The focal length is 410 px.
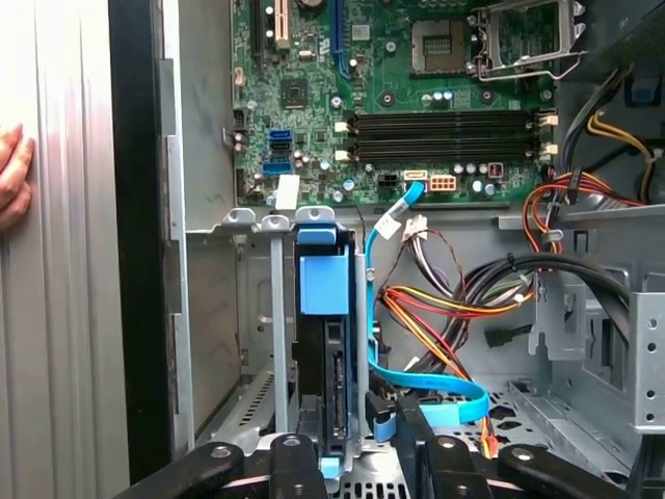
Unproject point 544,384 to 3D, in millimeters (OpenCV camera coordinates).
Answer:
(168, 102, 323)

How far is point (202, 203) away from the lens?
0.261 meters

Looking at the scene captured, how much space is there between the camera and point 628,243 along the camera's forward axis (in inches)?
8.87

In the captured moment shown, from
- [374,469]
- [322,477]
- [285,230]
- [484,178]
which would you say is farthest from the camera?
[484,178]

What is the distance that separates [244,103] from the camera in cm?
31.7

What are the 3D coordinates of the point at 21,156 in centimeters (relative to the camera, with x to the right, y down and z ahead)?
(-25.8, -8.2, 33.7)

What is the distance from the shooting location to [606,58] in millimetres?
270

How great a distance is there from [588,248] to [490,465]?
0.217 metres

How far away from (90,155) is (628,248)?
1.304 feet

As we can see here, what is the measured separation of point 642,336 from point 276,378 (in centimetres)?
15.7

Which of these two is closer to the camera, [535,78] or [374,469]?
[374,469]

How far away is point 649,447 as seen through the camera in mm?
188

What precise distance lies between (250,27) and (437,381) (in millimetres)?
282

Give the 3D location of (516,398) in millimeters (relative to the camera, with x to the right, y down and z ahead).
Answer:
(137, 107, 303)

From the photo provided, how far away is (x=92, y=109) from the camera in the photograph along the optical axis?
0.345m

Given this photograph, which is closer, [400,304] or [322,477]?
[322,477]

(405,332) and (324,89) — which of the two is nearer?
(324,89)

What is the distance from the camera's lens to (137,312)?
0.557 feet

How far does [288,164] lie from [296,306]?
0.523ft

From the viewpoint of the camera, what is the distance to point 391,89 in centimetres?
31.0

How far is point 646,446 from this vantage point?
0.189m

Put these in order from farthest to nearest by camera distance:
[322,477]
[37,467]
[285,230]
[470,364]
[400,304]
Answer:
[37,467] > [470,364] > [400,304] > [285,230] > [322,477]

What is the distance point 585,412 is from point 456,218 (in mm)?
159
